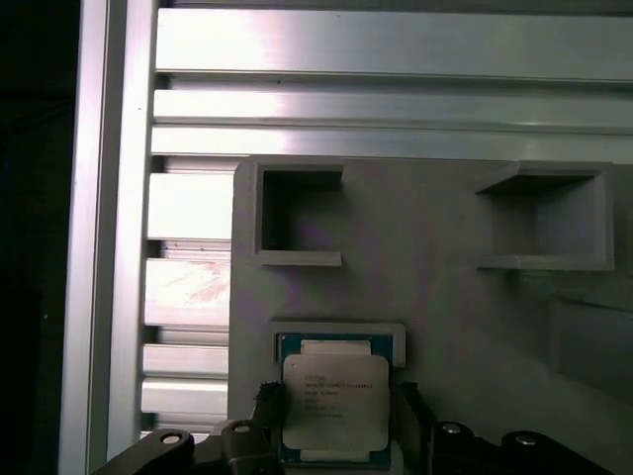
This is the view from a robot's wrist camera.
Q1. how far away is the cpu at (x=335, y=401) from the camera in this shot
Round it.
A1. 6 inches

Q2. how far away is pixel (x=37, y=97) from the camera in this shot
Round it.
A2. 40 inches

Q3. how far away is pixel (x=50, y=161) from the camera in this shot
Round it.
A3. 40 inches

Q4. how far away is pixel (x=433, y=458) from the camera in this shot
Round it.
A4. 4 inches

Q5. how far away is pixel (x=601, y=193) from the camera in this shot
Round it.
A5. 5 inches

